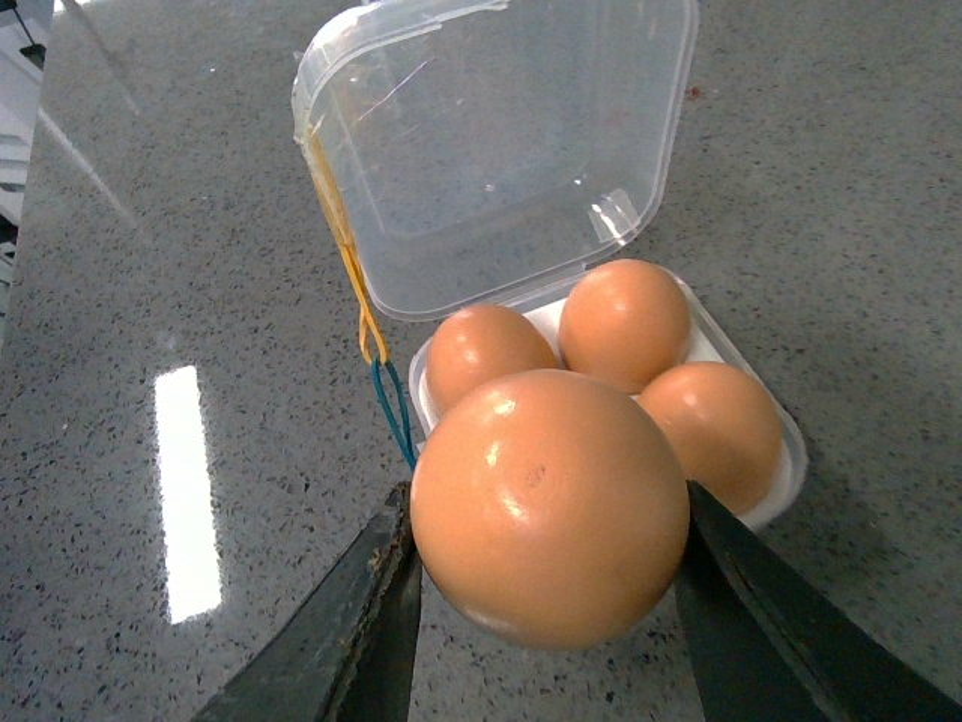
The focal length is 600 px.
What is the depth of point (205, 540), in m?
0.22
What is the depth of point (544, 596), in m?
0.08
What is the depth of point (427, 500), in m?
0.09
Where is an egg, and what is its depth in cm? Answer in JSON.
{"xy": [549, 495], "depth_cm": 7.7}
